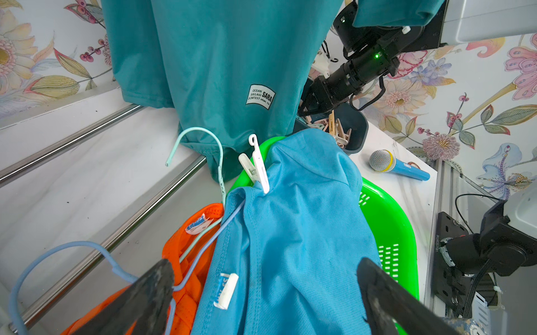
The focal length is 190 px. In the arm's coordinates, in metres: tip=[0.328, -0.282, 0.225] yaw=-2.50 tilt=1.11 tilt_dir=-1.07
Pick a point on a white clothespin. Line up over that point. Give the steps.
White clothespin: pixel (257, 165)
Spot straight below the gripper: (237, 286)
Offset right in the picture: about 0.013 m
Offset up in the picture: about 0.120 m
Picture right, in the arm's axes = (cos(yaw), sin(yaw)) = (cos(-2.50), sin(-2.50)) = (-0.801, -0.598)
Picture up, in the arm's axes = (-sin(yaw), cos(yaw)) = (0.598, -0.801)
Move = offset right * picture right + offset up * picture up = 0.013 * (-0.801, -0.598) + 0.120 * (0.598, -0.801) = (0.061, -0.104) m
Goal = tip + move = (0.328, -0.282) + (0.061, -0.104) = (0.389, -0.386) m
Length of the move = sqrt(0.061^2 + (-0.104)^2) = 0.121 m
Lined up before the move (within 0.02 m)? 0.121 >= 0.02, so no
